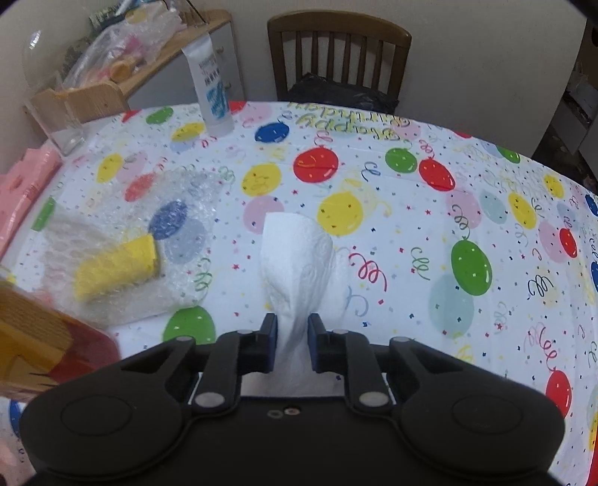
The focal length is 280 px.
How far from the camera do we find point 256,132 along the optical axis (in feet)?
0.977

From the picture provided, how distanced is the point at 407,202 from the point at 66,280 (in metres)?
0.345

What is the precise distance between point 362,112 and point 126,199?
29.9cm

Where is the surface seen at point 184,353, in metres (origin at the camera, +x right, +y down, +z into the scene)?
(-0.034, 0.031, 0.078)

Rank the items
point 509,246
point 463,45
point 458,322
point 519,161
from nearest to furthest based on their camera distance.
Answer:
point 458,322
point 509,246
point 519,161
point 463,45

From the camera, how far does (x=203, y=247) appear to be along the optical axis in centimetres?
22.5

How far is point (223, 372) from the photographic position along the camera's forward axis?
2.71 inches

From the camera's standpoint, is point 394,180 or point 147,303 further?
point 394,180

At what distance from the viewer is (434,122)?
2.922ft

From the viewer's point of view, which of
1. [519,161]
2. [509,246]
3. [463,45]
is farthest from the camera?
[463,45]

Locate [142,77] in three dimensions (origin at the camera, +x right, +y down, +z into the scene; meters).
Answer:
(-0.290, -0.343, 0.399)

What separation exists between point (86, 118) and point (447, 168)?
0.610m

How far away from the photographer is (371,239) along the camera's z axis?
219 mm

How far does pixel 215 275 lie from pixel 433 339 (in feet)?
0.561

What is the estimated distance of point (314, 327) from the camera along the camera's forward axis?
11.2 cm

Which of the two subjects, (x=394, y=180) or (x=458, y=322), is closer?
(x=458, y=322)

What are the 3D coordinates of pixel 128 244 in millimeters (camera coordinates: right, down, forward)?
(-143, -9, 212)

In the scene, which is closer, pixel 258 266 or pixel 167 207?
pixel 258 266

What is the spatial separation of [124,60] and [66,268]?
459 mm

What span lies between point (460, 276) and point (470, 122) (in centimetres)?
100.7

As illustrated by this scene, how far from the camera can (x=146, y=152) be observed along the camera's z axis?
29.8 cm

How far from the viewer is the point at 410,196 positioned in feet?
0.785

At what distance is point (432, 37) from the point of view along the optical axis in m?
0.608
